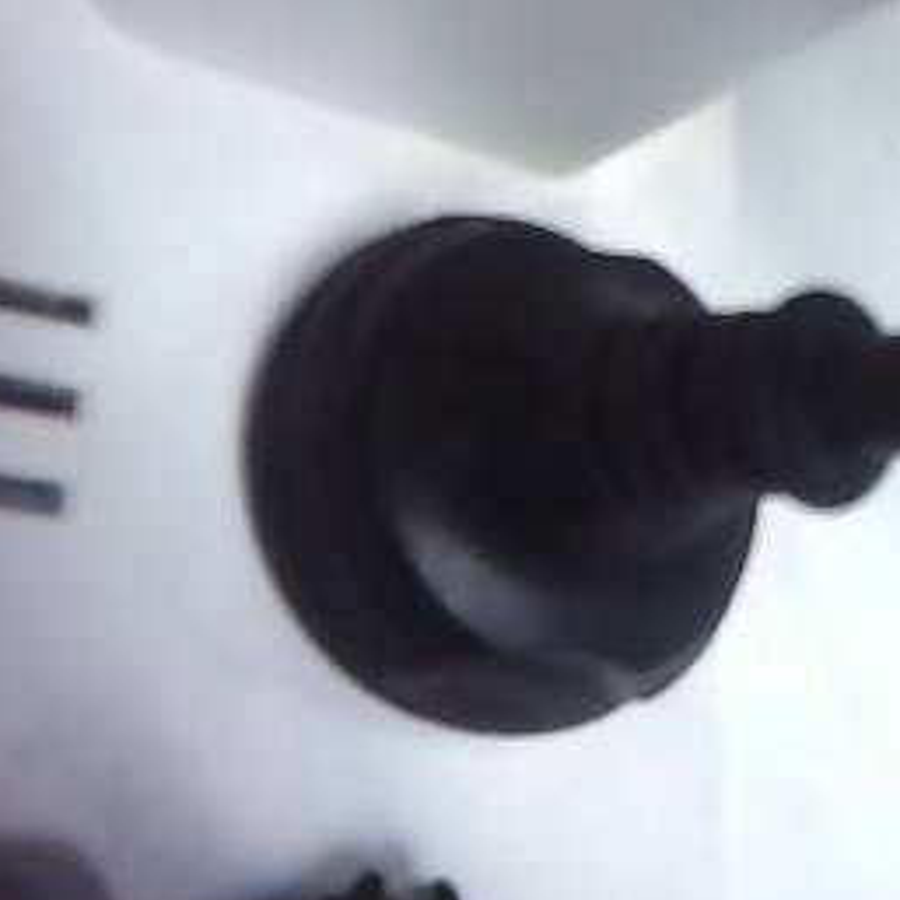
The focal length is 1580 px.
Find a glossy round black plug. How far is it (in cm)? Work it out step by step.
Location: (474, 474)
Edge pixels: (246, 417), (750, 537)
Size in the image = sqrt((750 - 246)^2 + (537 - 417)^2) = 518 px
Real size ≈ 3.5 cm
Distance = focal length * real size / size in the image = 1580 * 3.5 / 518 = 10.7 cm
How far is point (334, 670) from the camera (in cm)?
10.5
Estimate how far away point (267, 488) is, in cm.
10.5
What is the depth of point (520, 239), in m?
0.11
